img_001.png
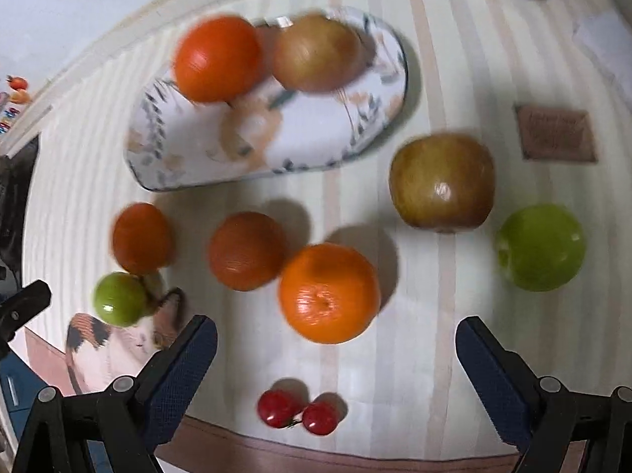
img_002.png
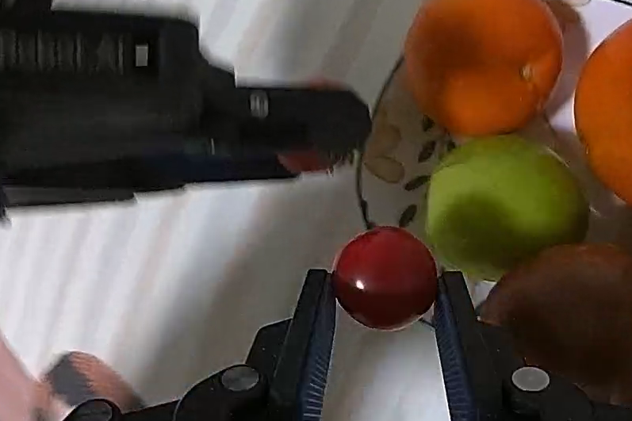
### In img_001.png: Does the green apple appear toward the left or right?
right

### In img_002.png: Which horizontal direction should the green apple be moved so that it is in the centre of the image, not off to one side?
left

